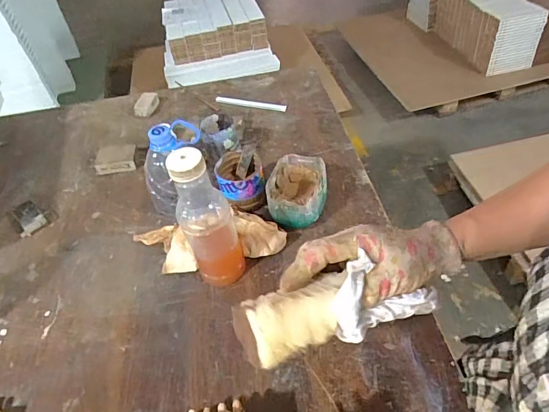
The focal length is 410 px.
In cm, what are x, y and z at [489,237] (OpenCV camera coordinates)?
(19.7, 2.9, 36.4)

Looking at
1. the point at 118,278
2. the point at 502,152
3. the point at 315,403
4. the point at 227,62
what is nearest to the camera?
the point at 315,403

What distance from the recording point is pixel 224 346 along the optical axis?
1.667 feet

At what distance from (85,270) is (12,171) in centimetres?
31.3

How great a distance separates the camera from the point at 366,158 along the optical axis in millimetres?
1779

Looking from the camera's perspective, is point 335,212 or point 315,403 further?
point 335,212

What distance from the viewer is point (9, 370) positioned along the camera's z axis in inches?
20.53

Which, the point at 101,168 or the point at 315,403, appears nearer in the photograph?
the point at 315,403

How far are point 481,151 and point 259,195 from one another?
1262 mm

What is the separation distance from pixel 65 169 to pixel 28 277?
0.236 m

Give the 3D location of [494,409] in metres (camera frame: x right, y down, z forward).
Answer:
(0.192, 0.177, 0.354)

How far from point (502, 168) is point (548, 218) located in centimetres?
138.1

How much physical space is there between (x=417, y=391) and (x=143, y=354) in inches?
12.69

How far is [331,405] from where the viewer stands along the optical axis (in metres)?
0.447

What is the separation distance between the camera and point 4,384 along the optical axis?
0.511 m

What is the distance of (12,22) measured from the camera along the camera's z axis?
5.463 feet

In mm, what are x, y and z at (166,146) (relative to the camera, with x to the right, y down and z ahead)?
(-156, -87, 600)

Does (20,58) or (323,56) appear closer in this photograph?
(20,58)

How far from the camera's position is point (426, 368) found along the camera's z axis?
461 mm

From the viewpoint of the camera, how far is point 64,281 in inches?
23.87

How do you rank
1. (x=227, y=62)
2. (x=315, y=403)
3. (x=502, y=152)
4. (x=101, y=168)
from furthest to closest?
(x=227, y=62)
(x=502, y=152)
(x=101, y=168)
(x=315, y=403)

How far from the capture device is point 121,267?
60.8cm

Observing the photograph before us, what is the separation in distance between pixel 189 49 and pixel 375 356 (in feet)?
5.505
